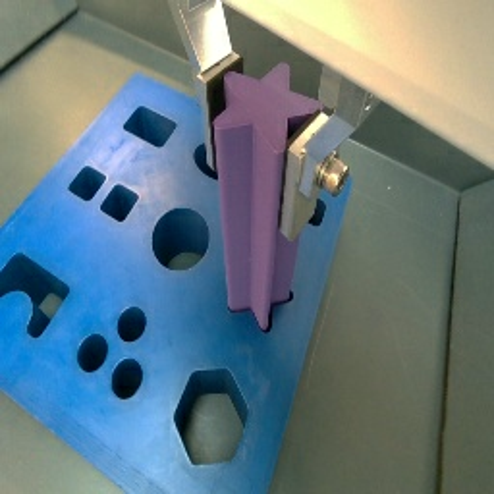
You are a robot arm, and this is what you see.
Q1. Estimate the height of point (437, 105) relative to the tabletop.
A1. about 203 mm

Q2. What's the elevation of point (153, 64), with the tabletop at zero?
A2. about 0 mm

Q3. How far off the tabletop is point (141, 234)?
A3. about 49 mm

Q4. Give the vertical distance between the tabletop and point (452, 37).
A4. about 212 mm

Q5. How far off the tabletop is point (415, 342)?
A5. about 0 mm

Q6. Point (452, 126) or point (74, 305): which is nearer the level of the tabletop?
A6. point (74, 305)

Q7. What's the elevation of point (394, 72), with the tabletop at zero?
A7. about 204 mm

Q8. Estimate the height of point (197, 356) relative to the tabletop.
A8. about 50 mm

